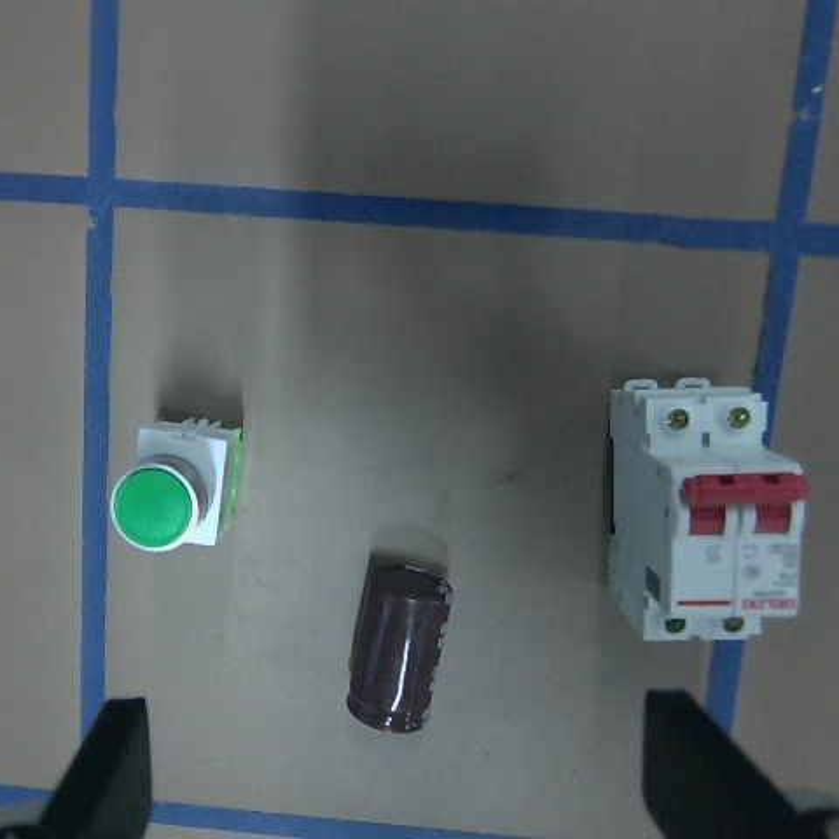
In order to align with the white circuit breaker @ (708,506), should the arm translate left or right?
right
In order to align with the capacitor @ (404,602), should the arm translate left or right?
right
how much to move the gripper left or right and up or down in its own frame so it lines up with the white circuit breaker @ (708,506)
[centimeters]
right: 9.1 cm, up: 2.9 cm
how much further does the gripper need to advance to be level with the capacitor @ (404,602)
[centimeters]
11.3 cm
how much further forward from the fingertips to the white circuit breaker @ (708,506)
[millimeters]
62 mm
